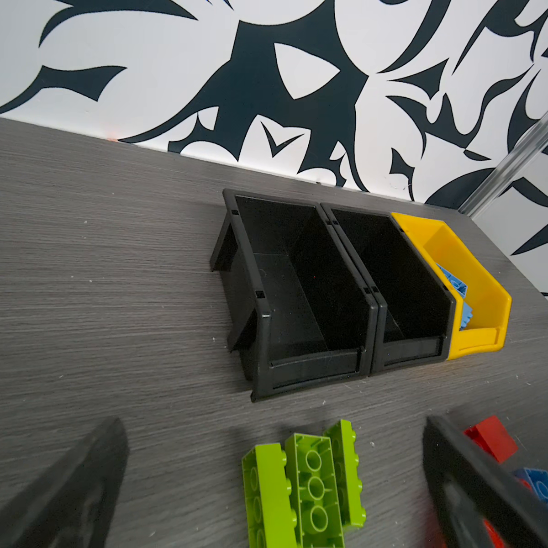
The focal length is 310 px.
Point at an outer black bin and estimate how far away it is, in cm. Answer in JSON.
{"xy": [303, 311], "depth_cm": 35.1}
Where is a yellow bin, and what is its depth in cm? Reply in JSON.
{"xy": [440, 246], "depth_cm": 46.2}
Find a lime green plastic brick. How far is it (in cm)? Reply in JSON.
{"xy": [313, 495], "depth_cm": 21.8}
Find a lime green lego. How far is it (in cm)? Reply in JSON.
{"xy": [340, 432], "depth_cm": 24.1}
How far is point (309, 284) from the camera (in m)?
0.361
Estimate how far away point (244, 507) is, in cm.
21.1
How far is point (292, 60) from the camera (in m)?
0.477
